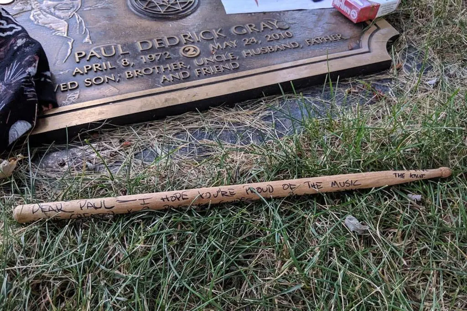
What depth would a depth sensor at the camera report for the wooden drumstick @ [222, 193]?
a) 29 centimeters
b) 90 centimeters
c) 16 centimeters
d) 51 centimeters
d)
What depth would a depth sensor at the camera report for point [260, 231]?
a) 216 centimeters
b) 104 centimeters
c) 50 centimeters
c)
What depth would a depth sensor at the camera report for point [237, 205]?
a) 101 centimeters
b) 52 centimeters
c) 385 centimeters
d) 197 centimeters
b)
